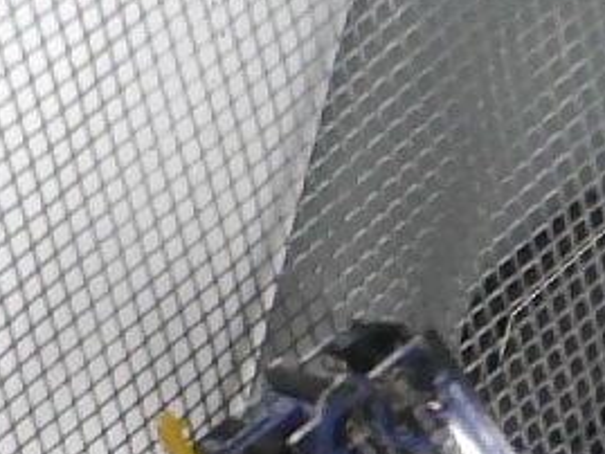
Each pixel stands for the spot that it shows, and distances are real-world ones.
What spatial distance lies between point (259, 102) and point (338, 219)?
1.27 inches

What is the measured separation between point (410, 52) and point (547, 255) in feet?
0.183

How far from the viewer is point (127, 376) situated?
24.5cm

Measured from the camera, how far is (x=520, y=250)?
250mm

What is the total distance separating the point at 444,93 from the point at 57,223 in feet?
0.307

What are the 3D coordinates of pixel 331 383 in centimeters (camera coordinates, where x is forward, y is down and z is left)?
(15.2, 2.2, -0.4)

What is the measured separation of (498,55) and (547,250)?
1.86 inches

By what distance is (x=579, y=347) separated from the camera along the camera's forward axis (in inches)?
9.35

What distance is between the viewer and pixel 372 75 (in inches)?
10.11

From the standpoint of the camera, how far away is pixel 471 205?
254mm

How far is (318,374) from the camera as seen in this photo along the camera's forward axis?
0.158m

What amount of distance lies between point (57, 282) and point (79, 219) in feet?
0.049

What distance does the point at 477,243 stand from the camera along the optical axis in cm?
25.3

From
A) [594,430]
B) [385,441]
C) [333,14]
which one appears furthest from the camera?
[333,14]

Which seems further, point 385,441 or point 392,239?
point 392,239

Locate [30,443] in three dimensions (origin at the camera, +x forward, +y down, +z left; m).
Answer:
(0.240, 0.048, 0.060)

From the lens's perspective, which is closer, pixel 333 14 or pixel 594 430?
pixel 594 430

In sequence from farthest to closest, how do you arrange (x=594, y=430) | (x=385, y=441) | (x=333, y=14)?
(x=333, y=14), (x=594, y=430), (x=385, y=441)

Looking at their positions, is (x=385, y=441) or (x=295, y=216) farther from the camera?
(x=295, y=216)

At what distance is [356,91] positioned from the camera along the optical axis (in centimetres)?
25.6

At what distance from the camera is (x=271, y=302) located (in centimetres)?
25.0

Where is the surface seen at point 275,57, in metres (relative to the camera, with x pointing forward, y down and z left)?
(0.255, -0.039, 0.006)
